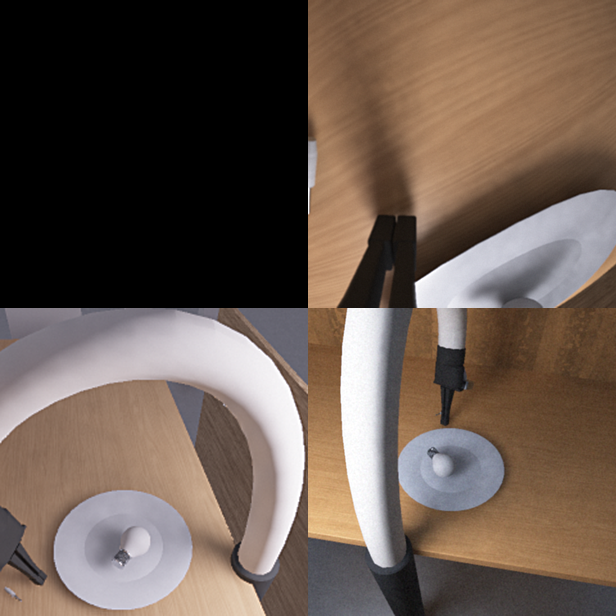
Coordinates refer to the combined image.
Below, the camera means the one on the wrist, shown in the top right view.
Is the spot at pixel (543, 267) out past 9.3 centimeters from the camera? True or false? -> true
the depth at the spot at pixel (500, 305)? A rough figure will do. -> 19 centimeters
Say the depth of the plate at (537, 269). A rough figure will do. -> 17 centimeters
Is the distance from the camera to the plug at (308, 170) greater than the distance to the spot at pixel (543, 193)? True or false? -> false
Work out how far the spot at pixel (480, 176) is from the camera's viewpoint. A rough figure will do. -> 11 centimeters
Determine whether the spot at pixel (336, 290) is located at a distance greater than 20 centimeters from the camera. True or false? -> false
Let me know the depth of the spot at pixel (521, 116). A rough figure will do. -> 10 centimeters
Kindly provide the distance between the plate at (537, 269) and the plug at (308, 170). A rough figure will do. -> 19 centimeters
